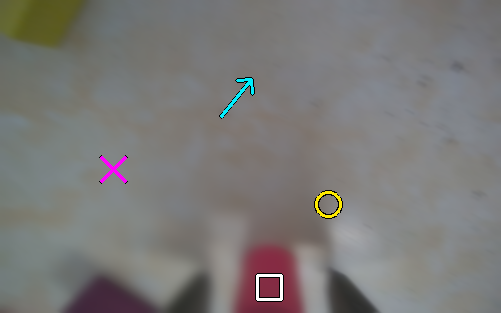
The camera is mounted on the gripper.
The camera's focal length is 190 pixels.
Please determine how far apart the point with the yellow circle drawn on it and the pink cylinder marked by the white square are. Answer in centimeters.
around 4.0 cm
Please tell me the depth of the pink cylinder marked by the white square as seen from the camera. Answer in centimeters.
around 6.6 cm
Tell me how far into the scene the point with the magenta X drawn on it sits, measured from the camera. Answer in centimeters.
around 8.8 cm
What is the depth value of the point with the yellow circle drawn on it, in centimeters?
around 8.2 cm
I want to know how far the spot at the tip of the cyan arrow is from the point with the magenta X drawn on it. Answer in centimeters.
around 7.0 cm
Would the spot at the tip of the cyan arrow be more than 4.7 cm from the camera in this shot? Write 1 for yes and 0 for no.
1
